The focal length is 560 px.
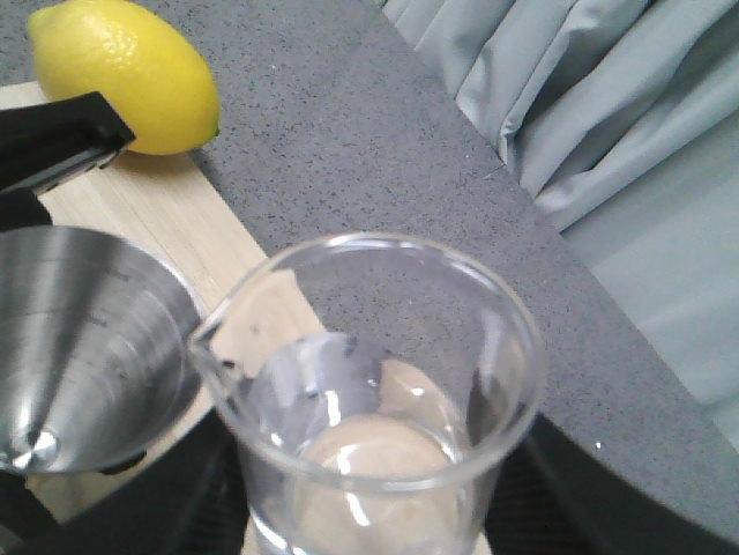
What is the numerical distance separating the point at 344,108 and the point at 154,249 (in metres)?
0.23

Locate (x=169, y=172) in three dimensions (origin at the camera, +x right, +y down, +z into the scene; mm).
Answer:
(-107, -48, 297)

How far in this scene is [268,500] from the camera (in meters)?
0.09

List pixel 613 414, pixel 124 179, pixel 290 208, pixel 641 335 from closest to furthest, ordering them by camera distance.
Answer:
1. pixel 124 179
2. pixel 290 208
3. pixel 613 414
4. pixel 641 335

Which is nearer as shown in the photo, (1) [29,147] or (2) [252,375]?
(2) [252,375]

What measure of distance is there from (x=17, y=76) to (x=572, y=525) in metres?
0.34

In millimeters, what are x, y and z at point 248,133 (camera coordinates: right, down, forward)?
(-83, -87, 375)

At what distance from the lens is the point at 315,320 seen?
11.3cm

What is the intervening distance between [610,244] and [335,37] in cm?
32.5

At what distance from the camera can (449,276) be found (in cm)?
11.1

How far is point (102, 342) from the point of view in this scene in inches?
4.74

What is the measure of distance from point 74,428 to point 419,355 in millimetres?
79

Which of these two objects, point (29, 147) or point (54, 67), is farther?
point (54, 67)

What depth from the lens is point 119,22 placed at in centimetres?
24.0

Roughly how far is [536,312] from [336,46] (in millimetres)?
281

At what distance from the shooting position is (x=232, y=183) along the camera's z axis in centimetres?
34.4

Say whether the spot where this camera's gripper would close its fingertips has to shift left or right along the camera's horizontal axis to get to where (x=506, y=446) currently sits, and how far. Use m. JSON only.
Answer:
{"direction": "right", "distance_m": 0.021}

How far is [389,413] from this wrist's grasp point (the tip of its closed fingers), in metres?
0.005

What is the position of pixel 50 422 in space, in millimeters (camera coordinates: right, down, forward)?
(-73, 35, 128)

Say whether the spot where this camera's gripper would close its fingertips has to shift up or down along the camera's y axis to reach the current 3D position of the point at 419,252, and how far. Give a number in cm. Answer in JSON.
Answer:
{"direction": "up", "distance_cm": 3.4}

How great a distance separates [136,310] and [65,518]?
0.12 metres

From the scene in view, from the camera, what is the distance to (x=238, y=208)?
0.34 meters

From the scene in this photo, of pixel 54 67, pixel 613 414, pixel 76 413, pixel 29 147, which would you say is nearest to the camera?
pixel 76 413

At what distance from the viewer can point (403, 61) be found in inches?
21.44

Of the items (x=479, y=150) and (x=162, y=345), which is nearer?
(x=162, y=345)

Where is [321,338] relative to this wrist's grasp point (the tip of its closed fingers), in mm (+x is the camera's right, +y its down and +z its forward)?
(-11, -17, -2)

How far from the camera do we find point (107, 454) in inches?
4.58
